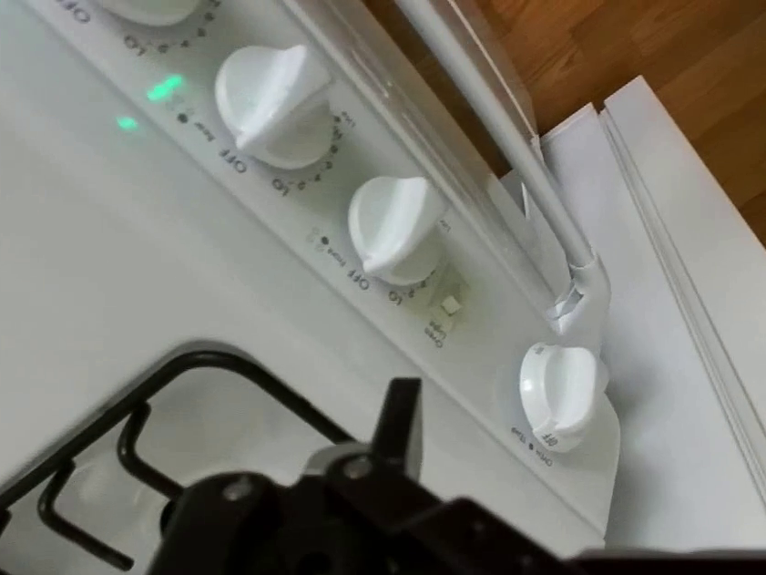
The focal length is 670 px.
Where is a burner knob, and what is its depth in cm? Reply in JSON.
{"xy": [562, 370], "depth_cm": 35.8}
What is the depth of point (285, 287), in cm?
26.9
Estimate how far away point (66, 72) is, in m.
0.225
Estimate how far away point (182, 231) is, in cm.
24.4
